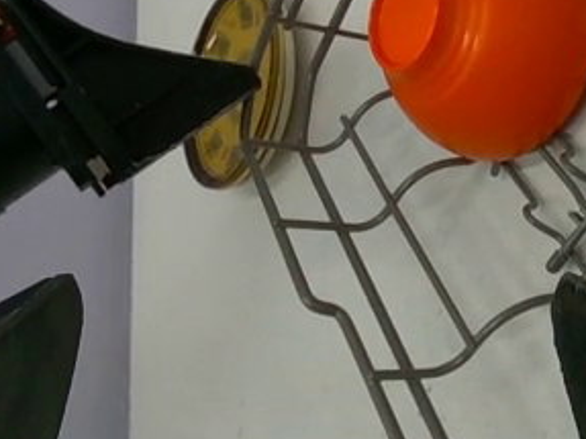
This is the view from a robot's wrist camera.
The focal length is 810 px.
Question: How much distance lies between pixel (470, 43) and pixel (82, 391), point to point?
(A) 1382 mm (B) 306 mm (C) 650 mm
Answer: C

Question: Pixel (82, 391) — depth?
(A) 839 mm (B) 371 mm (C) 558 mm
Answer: A

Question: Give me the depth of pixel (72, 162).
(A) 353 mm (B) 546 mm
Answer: A

